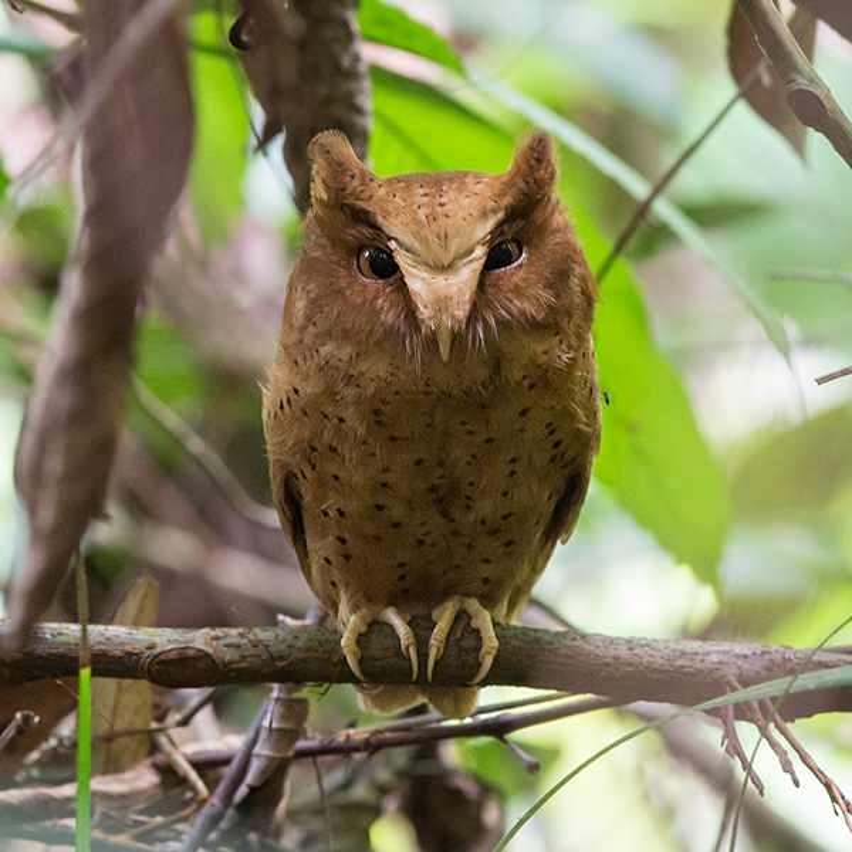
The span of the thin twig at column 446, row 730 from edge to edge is 0.5 cm.
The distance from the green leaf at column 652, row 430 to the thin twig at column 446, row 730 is 11.0 cm.
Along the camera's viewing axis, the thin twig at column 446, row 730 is 44.2 cm out.
